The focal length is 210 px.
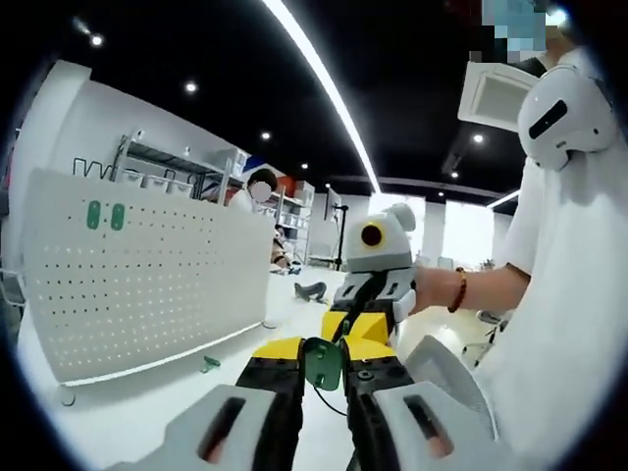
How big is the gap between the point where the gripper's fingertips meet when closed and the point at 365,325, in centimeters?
3.9

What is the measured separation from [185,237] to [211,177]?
2983mm

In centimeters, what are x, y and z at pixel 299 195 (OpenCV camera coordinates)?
(-51.1, -116.5, 532.9)

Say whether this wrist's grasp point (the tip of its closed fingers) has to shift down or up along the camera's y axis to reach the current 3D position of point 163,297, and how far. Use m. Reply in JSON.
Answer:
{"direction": "down", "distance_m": 0.069}

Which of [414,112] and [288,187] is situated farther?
[288,187]

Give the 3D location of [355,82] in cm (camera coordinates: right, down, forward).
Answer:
(45.2, -195.4, 200.4)

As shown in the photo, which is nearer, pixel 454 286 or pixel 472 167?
pixel 454 286

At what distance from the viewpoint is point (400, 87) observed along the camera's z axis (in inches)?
75.23

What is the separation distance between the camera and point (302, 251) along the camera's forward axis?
5.173 meters

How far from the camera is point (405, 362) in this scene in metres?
0.342

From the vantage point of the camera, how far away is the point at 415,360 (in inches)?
12.66

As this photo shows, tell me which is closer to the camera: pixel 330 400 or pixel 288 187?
pixel 330 400

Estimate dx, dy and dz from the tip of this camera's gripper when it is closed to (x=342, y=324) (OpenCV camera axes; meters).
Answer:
(0.021, 0.014, 0.026)

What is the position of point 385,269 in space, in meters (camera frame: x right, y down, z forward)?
(0.072, 0.032, 0.218)

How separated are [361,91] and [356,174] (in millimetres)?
3190

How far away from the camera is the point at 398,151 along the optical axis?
365.8 centimetres

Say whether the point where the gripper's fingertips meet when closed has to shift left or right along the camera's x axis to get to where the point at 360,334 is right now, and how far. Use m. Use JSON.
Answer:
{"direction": "right", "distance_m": 0.031}

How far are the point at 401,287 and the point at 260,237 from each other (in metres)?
0.522

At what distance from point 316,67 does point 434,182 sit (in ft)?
14.327

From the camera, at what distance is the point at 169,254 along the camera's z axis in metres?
0.341

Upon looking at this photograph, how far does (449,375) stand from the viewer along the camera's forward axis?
8.96 inches

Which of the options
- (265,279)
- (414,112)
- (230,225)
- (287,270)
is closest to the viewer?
(230,225)

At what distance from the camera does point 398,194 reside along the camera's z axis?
5730mm

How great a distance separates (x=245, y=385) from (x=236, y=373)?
42.5 cm

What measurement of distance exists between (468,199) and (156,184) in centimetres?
685.2

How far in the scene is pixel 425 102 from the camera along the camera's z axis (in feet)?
6.727

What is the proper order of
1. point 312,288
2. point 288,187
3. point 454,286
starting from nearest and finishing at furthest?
point 454,286
point 312,288
point 288,187
